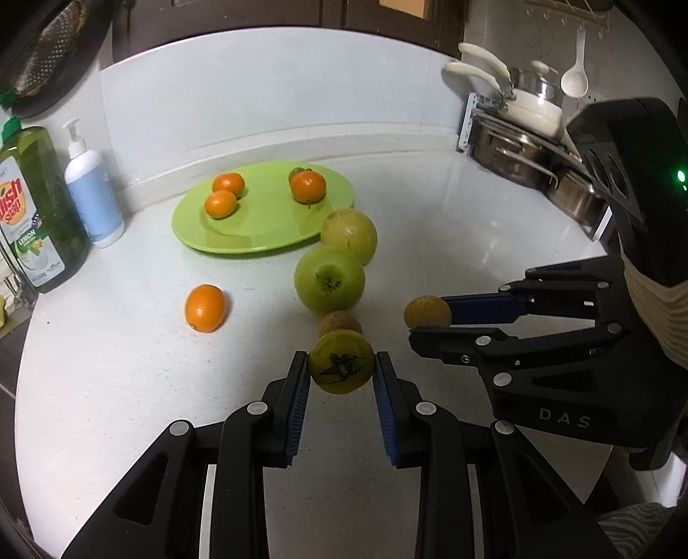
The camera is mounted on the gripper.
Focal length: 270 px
Camera distance of the yellow-green round fruit seen at (350, 234)? Roughly 208mm.
Camera distance of the green apple seen at (329, 279)? Roughly 173mm.
Camera distance of the spot at (432, 431)? Roughly 68mm.
Camera distance of the green plate seen at (259, 234)? Roughly 256mm.
Camera distance of the spot at (181, 138)? Roughly 295mm.
Camera distance of the loose orange seen at (206, 307)? Roughly 169mm.
Which would the camera see as farther away: the white pan seen at (531, 115) or the dark stem seen at (342, 360)? The white pan.
What's the spatial distance between the green plate seen at (259, 234) and the spot at (432, 431)? Roughly 240mm.
